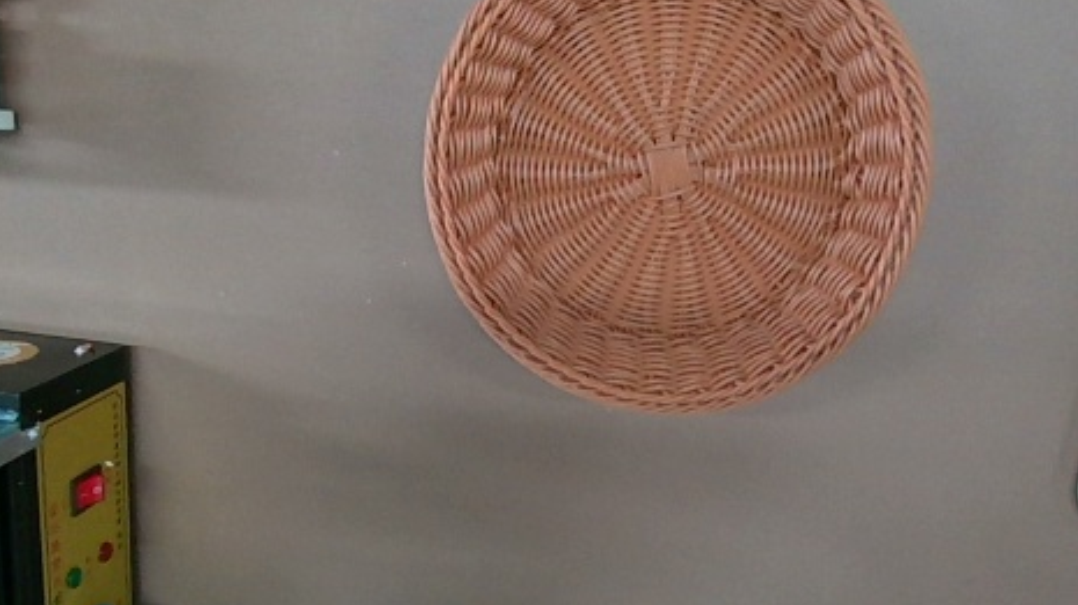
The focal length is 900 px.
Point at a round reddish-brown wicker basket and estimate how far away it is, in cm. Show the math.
Pixel: (682, 151)
Edges: (427, 156), (928, 156)
Span in the image = 928 - 427 = 501 px
True span ≈ 28.6 cm
Depth = focal length × true span / span in the image = 900 × 28.6 / 501 = 51.4 cm
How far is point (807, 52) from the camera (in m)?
0.534
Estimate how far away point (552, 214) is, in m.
0.572
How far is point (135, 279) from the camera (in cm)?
61.9
